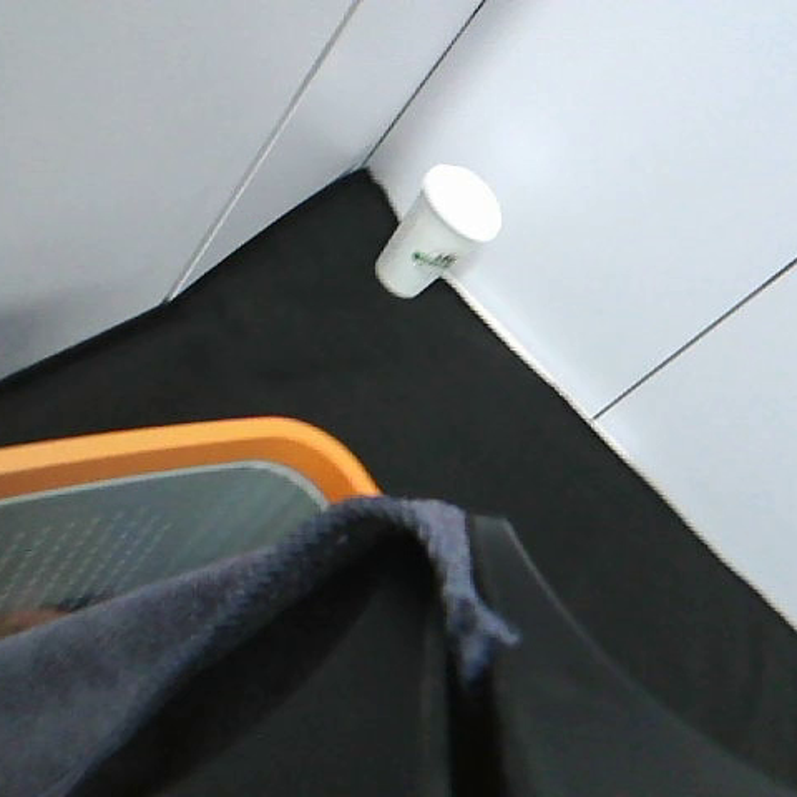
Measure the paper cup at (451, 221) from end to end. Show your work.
Real span ≈ 14.1 cm
Opposite edges: (408, 296), (477, 177)
Span in pixels = √((477 - 408)² + (296 - 177)²) = 138 px
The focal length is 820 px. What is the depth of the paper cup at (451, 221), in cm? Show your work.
Depth = focal length × real span / span in pixels = 820 × 14.1 / 138 = 83.8 cm
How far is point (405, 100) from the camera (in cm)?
84.1
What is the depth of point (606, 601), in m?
0.78
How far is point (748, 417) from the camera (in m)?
0.91
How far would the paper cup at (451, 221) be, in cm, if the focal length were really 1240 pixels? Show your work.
Depth = focal length × real span / span in pixels = 1240 × 14.1 / 138 = 126.7 cm
